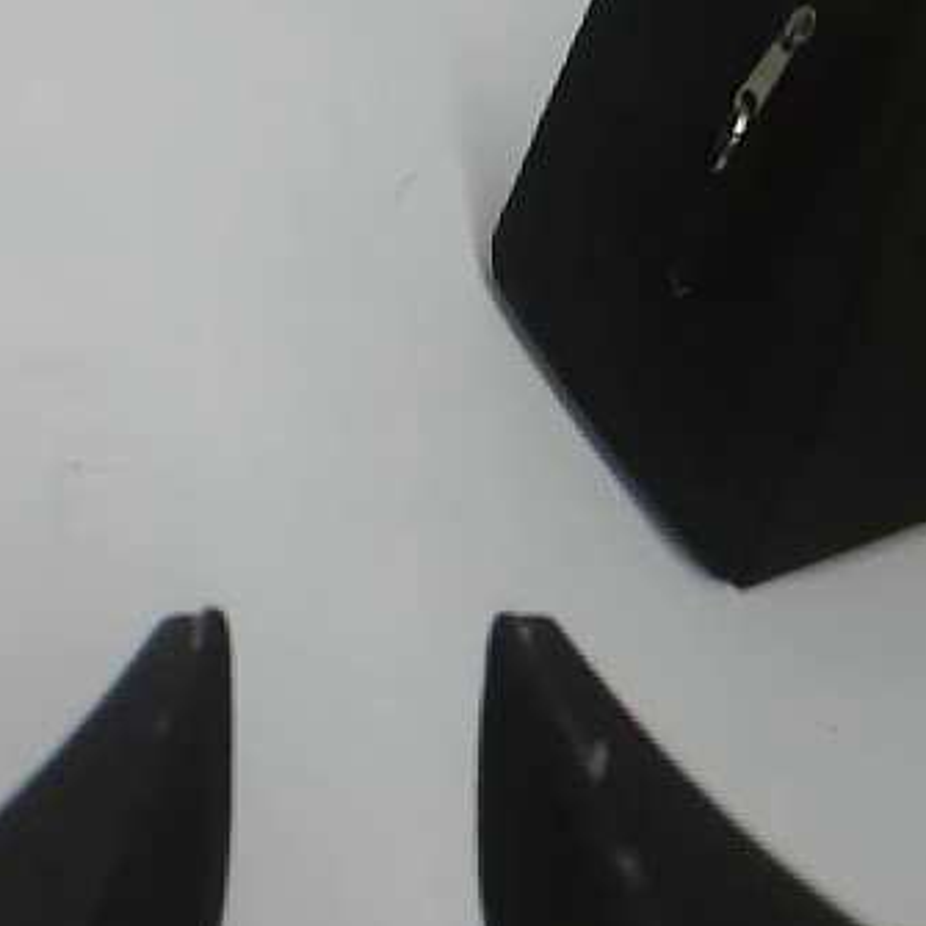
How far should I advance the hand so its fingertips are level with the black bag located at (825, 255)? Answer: 236 millimetres.
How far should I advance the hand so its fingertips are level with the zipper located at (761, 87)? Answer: 248 millimetres.
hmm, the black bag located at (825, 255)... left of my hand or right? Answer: Right.
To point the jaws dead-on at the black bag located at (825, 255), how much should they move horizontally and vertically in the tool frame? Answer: 122 millimetres right / 27 millimetres down.
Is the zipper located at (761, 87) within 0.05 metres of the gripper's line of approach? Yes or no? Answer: No.
